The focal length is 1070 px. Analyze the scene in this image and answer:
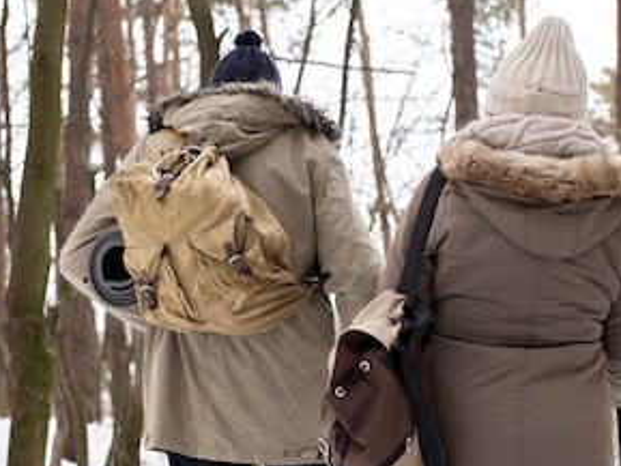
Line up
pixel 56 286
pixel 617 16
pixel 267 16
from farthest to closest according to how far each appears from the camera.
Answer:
pixel 267 16, pixel 617 16, pixel 56 286

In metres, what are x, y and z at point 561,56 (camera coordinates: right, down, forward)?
(0.63, -0.44, 2.78)

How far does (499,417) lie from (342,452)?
38 cm

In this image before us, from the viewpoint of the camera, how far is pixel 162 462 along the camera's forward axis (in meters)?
8.73

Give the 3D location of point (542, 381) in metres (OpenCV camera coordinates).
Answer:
(0.55, 0.35, 2.59)

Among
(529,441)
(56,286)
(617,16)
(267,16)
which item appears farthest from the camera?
(267,16)

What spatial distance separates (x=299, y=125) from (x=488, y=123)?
0.61 metres

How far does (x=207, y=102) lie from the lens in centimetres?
308

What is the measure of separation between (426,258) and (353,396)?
1.33 feet

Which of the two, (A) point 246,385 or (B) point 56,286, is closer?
(A) point 246,385

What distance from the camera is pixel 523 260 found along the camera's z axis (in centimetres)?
261

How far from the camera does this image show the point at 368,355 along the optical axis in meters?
2.51

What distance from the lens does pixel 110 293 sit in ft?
10.3

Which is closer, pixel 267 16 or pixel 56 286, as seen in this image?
pixel 56 286

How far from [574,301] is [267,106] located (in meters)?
1.01

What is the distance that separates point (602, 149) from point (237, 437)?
1205mm

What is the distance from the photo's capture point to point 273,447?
2.89m

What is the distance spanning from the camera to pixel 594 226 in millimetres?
2617

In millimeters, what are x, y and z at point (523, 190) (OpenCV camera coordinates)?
(500, -100, 2576)

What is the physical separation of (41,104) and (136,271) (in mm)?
1475

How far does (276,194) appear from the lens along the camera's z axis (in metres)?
3.02

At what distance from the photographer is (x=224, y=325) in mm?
2890

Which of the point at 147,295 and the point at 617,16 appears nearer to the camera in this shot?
the point at 147,295
